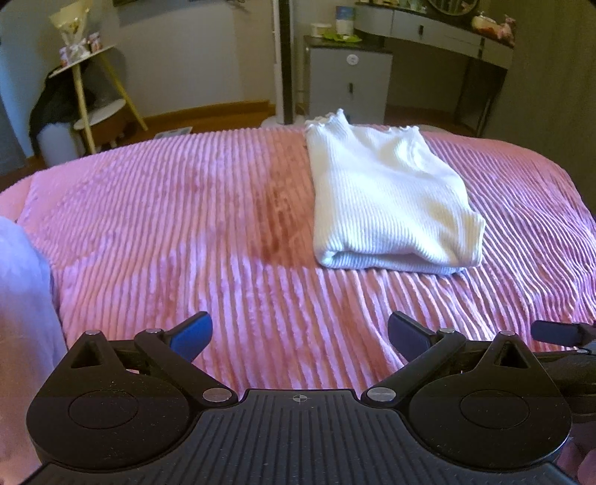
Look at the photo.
Prompt: I'd like to know the distance between the surface at column 258, row 307 and the surface at column 244, row 283. Tell me briefly.
Response: About 29mm.

Prompt: Need the closer of the surface at column 268, row 63 and the surface at column 305, row 301 to the camera. Answer in a sentence.
Response: The closer one is the surface at column 305, row 301.

Prompt: From the camera's viewpoint, is the surface at column 258, row 307 closer in than the surface at column 409, row 121?
Response: yes

Prompt: How far is the surface at column 382, row 275 from me, looking through this camera? Tell me briefly.
Response: Roughly 279mm from the viewpoint.

